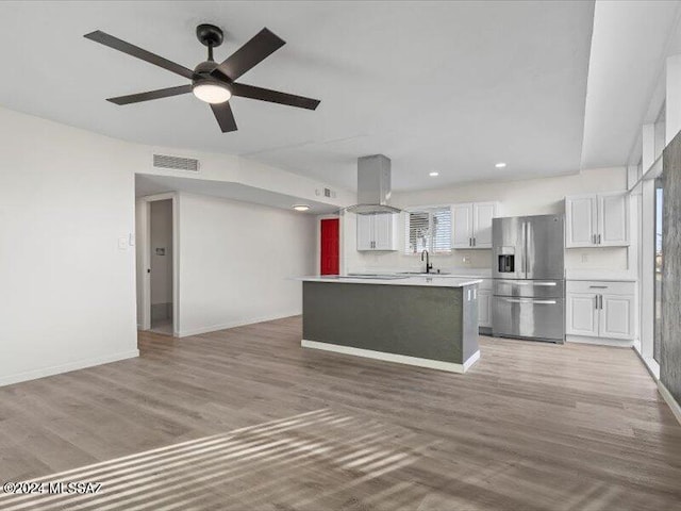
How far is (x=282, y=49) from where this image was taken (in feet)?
7.99

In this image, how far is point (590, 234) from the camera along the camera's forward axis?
17.9 ft

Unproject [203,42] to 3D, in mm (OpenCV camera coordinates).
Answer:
(-857, -1337, 2268)

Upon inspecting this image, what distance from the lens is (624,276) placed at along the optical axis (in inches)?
211

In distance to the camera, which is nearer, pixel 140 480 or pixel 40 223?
pixel 140 480

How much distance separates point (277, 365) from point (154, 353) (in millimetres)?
1718

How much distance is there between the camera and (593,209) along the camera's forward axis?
17.8 feet

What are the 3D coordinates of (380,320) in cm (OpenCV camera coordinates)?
(48, 79, 438)

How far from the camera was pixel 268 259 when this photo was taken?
7301mm

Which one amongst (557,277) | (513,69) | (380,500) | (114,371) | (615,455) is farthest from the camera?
(557,277)

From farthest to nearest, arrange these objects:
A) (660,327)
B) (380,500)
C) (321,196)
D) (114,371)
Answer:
(321,196), (114,371), (660,327), (380,500)

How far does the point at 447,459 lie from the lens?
2.18 metres

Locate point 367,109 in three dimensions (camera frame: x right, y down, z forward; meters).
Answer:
(0.26, -1.38, 3.41)

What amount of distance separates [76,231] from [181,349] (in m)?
1.91

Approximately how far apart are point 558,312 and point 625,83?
319cm

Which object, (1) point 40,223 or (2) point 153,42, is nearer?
(2) point 153,42

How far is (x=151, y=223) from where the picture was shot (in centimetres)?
712

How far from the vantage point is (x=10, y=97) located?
3186 millimetres

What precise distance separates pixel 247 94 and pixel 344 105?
119cm

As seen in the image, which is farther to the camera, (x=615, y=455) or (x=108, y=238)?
(x=108, y=238)

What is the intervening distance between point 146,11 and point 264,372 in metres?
3.19

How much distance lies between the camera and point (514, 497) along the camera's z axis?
5.99ft

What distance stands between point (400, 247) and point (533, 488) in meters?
5.72
